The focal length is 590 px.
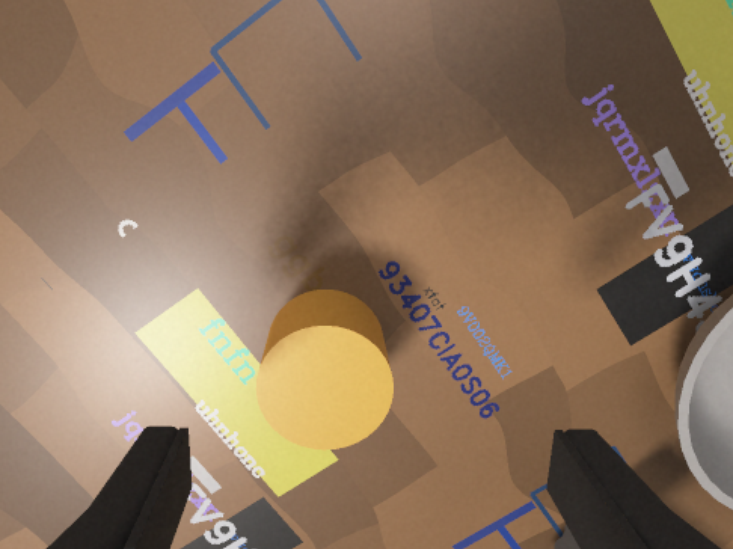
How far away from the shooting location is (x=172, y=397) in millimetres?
193

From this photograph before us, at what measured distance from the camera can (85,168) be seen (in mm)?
170

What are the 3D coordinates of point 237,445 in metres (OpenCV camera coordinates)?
(-0.044, 0.059, 0.199)

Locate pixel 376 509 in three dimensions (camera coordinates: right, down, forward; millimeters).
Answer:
(3, 84, 209)

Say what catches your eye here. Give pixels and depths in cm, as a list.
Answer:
- cap (325, 371): 15.8 cm

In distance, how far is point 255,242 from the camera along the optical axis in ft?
0.589

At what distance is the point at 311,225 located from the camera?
0.179 meters

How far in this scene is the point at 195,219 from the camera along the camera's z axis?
17.6 cm

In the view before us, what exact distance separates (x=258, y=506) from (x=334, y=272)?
91mm

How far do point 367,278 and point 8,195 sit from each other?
0.366 feet

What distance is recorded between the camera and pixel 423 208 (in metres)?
0.180

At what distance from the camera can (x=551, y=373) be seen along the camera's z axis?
19.8cm

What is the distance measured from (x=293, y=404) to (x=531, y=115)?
108mm

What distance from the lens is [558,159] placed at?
17.8 centimetres
